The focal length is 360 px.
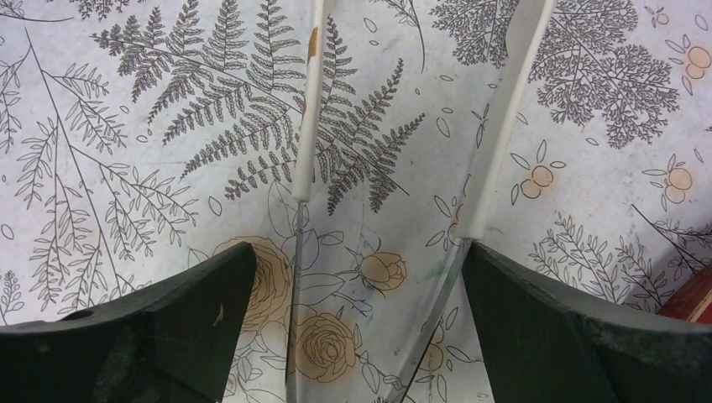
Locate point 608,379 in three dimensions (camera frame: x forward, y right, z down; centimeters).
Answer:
(6.3, 4.3, 3.0)

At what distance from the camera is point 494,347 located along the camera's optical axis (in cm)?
11.4

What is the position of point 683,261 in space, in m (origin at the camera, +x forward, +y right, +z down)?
(0.152, 0.137, 0.024)

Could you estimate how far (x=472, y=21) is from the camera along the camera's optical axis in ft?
0.557

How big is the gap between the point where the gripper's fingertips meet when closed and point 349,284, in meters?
0.015

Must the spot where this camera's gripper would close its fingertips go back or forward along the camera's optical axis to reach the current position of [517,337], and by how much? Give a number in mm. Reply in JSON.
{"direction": "back", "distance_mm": 51}

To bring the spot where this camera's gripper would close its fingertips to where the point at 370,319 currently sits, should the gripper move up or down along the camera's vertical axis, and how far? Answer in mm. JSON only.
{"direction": "down", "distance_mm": 28}

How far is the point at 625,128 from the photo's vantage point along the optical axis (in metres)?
0.161

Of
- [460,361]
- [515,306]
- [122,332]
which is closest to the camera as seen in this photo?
[122,332]

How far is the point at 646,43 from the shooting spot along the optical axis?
16.8 centimetres

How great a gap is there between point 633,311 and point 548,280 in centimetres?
2.2

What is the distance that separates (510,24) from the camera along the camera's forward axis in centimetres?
16.9

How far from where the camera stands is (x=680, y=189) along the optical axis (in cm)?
15.7

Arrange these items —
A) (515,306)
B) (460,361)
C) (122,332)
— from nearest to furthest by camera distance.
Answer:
(122,332) < (515,306) < (460,361)

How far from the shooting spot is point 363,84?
16.5 cm

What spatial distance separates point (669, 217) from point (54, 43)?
290mm

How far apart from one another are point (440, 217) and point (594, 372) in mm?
94

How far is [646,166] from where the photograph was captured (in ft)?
0.520

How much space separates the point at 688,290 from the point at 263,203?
0.174 m

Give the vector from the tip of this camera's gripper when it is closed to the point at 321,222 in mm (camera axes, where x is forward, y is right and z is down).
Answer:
(6, -15, -11)

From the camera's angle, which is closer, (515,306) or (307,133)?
(515,306)

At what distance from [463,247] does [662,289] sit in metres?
0.084

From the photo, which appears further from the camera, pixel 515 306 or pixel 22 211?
pixel 22 211

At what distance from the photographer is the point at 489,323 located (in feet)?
0.387

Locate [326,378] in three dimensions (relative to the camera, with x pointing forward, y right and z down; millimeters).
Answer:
(146, -13, 69)

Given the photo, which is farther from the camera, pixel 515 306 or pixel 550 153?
pixel 550 153

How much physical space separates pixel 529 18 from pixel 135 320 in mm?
194
